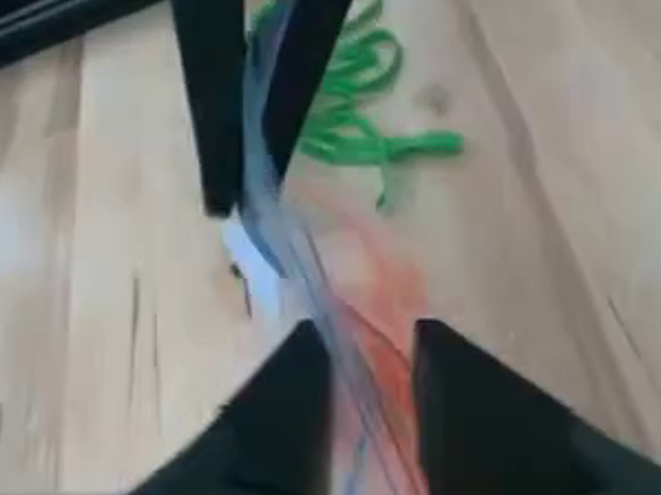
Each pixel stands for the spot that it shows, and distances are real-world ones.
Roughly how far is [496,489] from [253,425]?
2.9 centimetres

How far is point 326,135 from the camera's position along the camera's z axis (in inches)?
13.16

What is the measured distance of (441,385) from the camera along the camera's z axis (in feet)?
0.32

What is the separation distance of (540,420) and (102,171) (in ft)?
1.10

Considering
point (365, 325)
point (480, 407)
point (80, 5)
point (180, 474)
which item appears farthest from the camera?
point (80, 5)

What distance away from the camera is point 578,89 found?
30.5 cm

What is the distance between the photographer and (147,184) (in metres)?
0.36

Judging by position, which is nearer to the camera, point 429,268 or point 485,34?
point 429,268

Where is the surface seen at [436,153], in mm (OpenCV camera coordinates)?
(46, -41, 311)

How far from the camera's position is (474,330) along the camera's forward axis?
0.867 ft

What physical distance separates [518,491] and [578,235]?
0.21 m

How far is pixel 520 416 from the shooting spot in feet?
0.25

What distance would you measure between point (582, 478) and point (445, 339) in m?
0.04

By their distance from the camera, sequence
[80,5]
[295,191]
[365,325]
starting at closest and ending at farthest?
[365,325] < [295,191] < [80,5]

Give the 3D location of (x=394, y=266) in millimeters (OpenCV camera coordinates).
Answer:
(25, 7, 289)

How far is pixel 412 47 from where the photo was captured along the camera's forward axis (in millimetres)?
349

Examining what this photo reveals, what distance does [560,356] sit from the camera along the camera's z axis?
0.819 ft

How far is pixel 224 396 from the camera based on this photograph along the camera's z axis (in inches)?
11.16

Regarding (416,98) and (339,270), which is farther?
(416,98)

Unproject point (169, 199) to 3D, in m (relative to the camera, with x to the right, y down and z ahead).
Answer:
(-0.078, -0.023, 0.347)

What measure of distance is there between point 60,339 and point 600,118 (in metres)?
0.25

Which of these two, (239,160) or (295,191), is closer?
(239,160)
